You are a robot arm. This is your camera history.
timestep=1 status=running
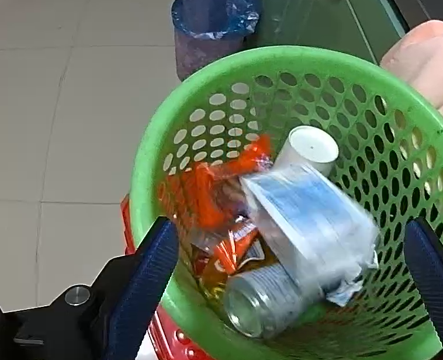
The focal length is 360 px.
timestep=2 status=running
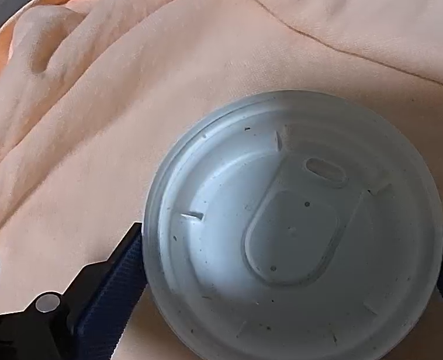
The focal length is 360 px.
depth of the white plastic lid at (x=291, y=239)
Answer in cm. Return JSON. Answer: {"result_cm": 10.9}
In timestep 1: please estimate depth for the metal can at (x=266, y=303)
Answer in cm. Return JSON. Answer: {"result_cm": 26.9}
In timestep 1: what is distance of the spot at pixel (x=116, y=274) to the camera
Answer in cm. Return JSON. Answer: {"result_cm": 9.2}
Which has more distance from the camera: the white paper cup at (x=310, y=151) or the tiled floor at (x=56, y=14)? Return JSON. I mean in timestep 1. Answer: {"result": "tiled floor"}
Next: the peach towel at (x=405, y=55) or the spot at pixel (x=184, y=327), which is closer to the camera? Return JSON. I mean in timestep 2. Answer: {"result": "spot at pixel (x=184, y=327)"}
